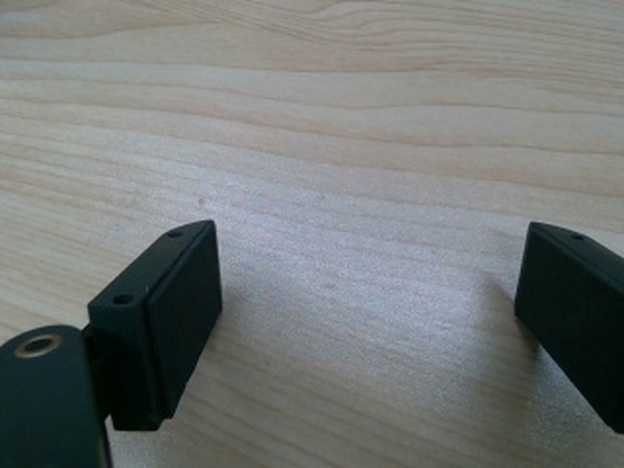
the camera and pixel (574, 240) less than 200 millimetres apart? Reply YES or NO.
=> YES
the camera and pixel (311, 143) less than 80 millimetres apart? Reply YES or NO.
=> NO
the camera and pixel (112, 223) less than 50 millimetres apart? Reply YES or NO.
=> NO
